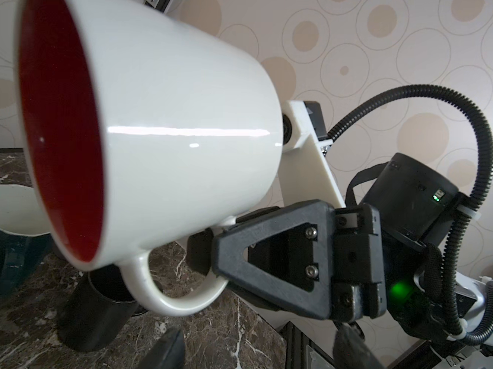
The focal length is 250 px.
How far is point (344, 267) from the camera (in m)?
0.15
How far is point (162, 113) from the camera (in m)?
0.07
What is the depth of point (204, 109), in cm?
8.1
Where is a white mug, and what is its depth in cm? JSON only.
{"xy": [150, 108], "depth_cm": 6.8}
